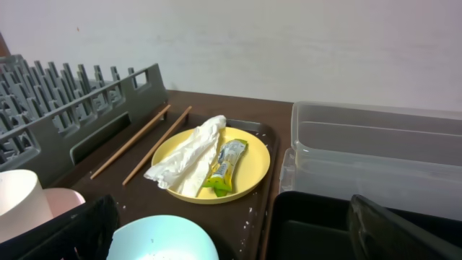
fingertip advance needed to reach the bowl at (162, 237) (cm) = 10.1
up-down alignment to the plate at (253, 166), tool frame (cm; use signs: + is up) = -13.5
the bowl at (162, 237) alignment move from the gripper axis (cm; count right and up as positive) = (-6.9, -13.2)
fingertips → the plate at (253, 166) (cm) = 27.7
